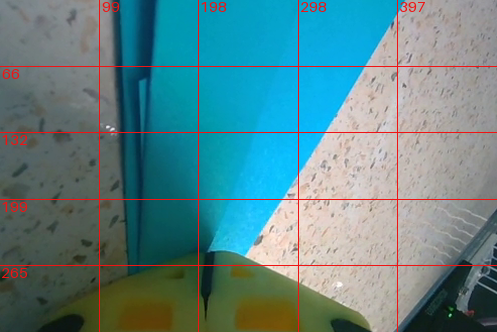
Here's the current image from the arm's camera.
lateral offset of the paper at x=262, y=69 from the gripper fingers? Right: 1 centimetre
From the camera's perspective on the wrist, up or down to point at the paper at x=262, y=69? Up
